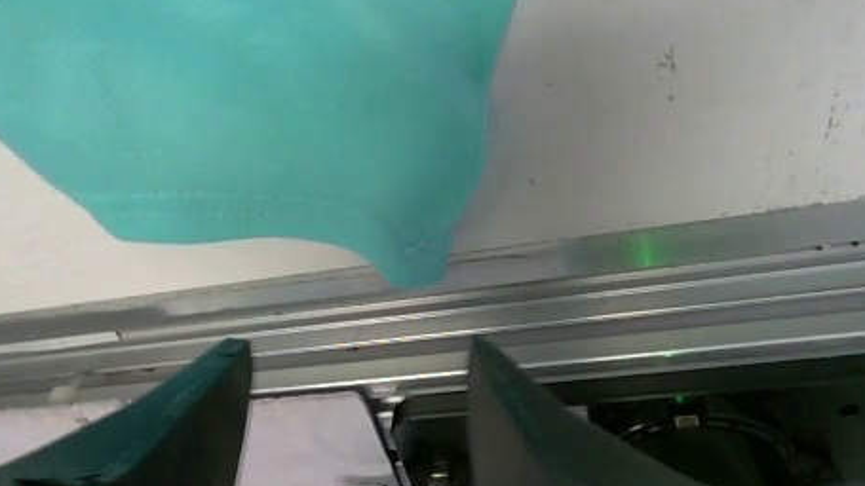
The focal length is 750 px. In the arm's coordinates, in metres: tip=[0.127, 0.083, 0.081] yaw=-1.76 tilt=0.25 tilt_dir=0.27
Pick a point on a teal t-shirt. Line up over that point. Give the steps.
Teal t-shirt: pixel (227, 19)
Spot straight below the gripper: (399, 173)
Gap right in the image: about -0.043 m
Gap up in the image: about 0.042 m
Image right, in the arm's axes = (cos(yaw), sin(yaw)) = (cos(-1.76), sin(-1.76)) = (-0.188, -0.982)
Image up, in the arm's axes = (-sin(yaw), cos(yaw)) = (0.982, -0.188)
Move = gap right * image right + gap up * image up = -0.043 * (-0.188, -0.982) + 0.042 * (0.982, -0.188) = (0.049, 0.034) m
Goal = tip + move = (0.127, 0.083) + (0.049, 0.034) = (0.176, 0.117) m
Distance to move = sqrt(0.049^2 + 0.034^2) = 0.060 m
Already lined up (within 0.02 m)? 0.060 >= 0.02, so no
